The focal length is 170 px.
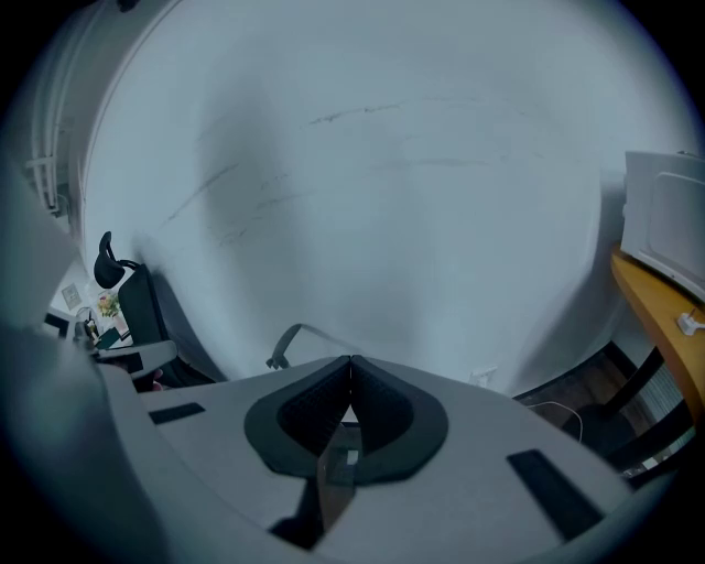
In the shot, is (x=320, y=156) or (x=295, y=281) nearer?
(x=320, y=156)

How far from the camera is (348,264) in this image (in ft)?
0.96

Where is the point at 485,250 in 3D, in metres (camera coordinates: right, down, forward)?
(0.231, -0.047, 0.246)

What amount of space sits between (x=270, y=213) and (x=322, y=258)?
0.12 m

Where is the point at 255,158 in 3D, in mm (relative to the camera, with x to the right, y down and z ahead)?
(-172, -208, 228)

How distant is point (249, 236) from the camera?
293 millimetres

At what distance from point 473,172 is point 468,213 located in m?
0.07

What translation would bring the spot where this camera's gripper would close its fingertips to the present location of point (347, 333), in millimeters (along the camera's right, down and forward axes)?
(-7, 74, 258)

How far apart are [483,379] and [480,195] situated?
516mm

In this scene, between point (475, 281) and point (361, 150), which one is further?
point (475, 281)

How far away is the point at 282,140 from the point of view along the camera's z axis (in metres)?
0.21

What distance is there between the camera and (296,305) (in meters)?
0.35

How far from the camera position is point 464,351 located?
0.35 m

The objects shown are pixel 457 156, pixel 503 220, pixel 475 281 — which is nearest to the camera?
pixel 457 156

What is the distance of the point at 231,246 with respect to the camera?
1.011 feet

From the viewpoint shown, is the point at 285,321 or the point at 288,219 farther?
the point at 285,321

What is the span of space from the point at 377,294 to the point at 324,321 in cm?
13.5

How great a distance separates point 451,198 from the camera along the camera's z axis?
8.75 inches

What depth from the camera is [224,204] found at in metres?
0.27

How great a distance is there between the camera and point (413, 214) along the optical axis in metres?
0.24

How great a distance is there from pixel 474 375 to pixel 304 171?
64.4 cm

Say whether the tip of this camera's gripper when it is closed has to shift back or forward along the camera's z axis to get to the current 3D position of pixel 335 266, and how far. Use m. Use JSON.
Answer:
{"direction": "forward", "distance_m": 0.191}

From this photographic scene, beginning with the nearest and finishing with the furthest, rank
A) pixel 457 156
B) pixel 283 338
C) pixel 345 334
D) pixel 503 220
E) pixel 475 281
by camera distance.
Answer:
pixel 457 156, pixel 503 220, pixel 475 281, pixel 283 338, pixel 345 334

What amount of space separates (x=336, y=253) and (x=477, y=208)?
0.25 metres

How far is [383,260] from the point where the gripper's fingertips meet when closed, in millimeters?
201

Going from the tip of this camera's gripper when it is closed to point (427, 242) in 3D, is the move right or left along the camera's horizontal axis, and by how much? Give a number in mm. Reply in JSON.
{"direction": "right", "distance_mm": 129}

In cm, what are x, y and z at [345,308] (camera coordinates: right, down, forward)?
(-1.7, 6.5, 33.6)
